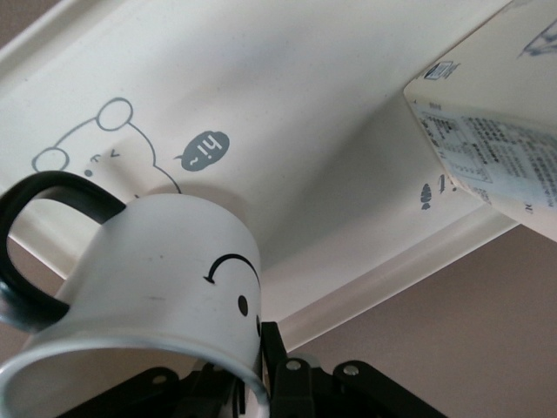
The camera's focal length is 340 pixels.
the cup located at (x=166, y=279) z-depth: 114 millimetres.
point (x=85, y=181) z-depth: 133 millimetres.
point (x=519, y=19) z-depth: 135 millimetres.
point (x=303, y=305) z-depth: 229 millimetres.
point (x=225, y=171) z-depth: 181 millimetres.
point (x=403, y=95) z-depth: 175 millimetres.
